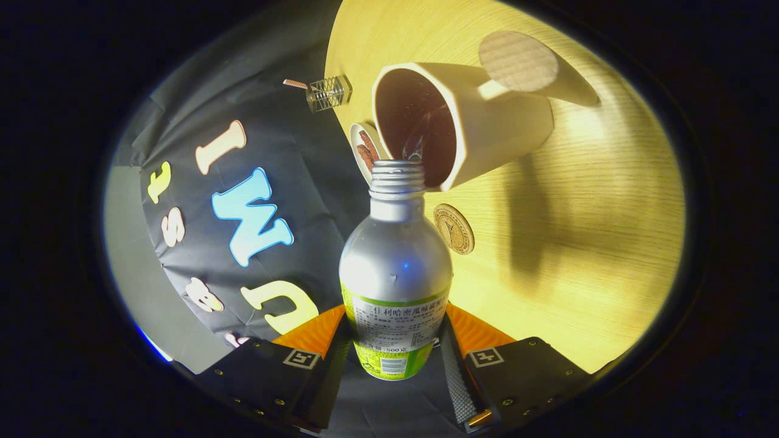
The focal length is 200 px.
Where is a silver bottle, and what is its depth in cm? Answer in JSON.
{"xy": [395, 262], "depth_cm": 8.7}
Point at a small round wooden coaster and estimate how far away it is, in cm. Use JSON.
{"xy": [454, 229], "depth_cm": 35.9}
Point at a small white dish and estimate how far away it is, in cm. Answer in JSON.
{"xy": [364, 150], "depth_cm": 44.3}
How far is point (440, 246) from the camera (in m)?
0.099
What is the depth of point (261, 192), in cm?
61.3
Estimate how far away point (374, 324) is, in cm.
9.5
